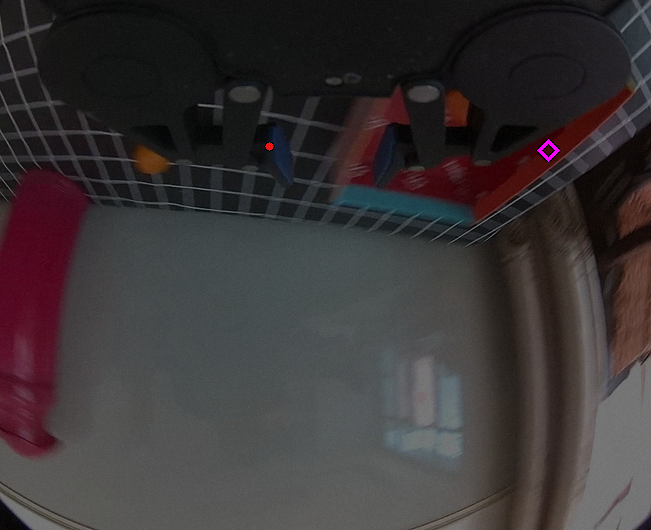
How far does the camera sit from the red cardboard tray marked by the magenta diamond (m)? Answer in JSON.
{"value_m": 0.208}
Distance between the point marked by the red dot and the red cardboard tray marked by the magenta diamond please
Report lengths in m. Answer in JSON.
{"value_m": 0.248}
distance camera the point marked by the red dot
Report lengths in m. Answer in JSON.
{"value_m": 0.091}
